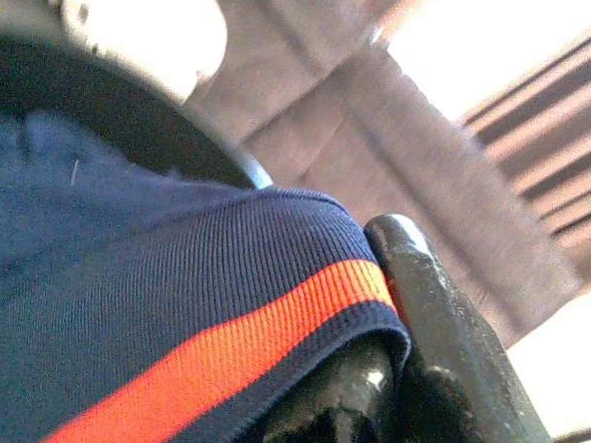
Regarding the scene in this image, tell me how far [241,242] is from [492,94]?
3.861ft

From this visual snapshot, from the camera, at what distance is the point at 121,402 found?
69 millimetres

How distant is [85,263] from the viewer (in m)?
0.102

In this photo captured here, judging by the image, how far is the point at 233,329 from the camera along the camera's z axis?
0.219 ft

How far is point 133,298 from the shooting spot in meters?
0.082

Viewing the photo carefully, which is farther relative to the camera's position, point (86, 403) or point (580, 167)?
point (580, 167)

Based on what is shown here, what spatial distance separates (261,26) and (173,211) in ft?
2.827

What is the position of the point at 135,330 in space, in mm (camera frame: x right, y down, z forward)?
(-30, 21, 77)

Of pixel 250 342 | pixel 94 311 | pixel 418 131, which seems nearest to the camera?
pixel 250 342

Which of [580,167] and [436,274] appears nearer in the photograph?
[436,274]

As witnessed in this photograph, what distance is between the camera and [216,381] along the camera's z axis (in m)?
0.063

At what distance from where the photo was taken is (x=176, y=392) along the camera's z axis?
0.066 meters

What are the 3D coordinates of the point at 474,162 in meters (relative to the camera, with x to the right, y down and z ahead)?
(0.410, -0.136, 0.920)

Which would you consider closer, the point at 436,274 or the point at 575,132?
the point at 436,274

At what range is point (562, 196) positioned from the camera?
109.1 centimetres

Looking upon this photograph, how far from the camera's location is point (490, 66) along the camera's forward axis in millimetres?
1051

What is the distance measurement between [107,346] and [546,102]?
1214 mm

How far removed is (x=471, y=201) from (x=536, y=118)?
1.108 feet

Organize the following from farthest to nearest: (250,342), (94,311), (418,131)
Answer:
(418,131) → (94,311) → (250,342)

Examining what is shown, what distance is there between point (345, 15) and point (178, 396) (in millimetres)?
954

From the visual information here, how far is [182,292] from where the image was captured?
76 millimetres

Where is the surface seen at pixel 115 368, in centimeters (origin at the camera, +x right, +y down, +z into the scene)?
(-3.3, 2.7, 7.4)

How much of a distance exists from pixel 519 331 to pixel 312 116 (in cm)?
73.4
